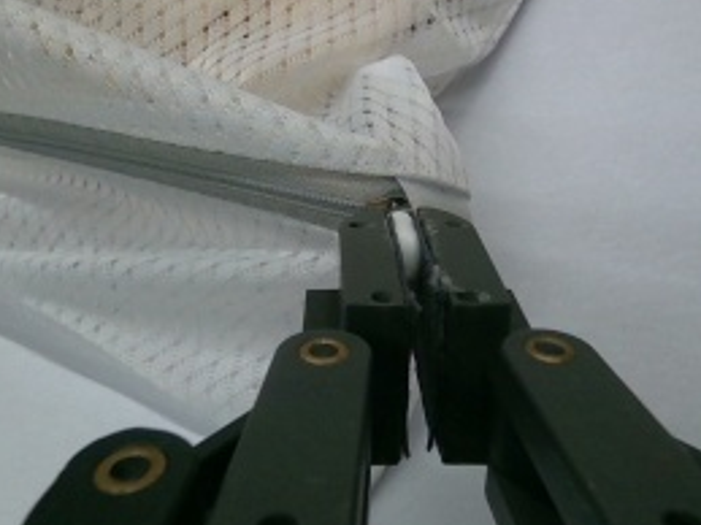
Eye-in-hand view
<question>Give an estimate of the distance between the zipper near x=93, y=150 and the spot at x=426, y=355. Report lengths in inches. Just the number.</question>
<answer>5.4</answer>
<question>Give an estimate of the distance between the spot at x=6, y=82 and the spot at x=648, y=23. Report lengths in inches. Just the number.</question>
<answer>8.4</answer>
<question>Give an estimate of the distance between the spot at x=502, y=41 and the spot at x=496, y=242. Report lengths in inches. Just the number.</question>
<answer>3.7</answer>
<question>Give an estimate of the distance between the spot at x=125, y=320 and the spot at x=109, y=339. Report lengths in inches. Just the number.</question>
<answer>0.3</answer>
